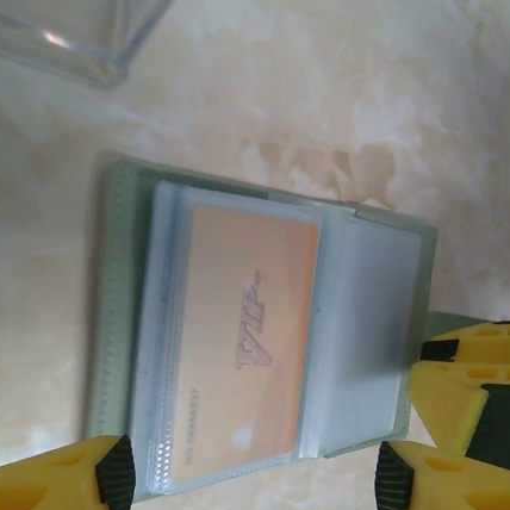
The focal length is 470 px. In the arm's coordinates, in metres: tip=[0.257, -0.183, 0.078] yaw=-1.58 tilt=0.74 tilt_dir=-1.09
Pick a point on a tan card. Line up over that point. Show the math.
Tan card: pixel (249, 346)
Spot straight below the gripper: (138, 388)
Error right in the picture ≈ 0.039 m
Error up in the picture ≈ 0.007 m
Picture right, in the arm's axes = (cos(yaw), sin(yaw)) = (cos(-1.58), sin(-1.58)) = (-0.009, -1.000)
Picture up, in the arm's axes = (-sin(yaw), cos(yaw)) = (1.000, -0.009)
Move = error right × picture right + error up × picture up = 0.039 × (-0.009, -1.000) + 0.007 × (1.000, -0.009) = (0.007, -0.039) m
Goal = tip + move = (0.257, -0.183) + (0.007, -0.039) = (0.264, -0.222) m
Distance to move = √(0.007² + (-0.039)²) = 0.040 m
Lined up to begin with (within 0.02 m)? 0.040 ≥ 0.02, so no
